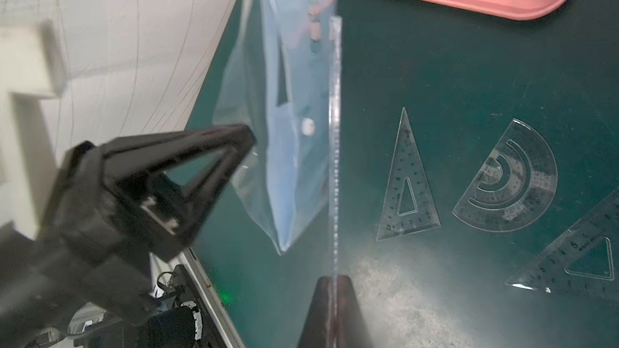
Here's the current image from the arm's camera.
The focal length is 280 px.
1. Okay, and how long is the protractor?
about 8.8 centimetres
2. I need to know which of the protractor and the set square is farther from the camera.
the set square
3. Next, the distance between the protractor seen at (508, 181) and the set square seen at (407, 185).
about 9.3 centimetres
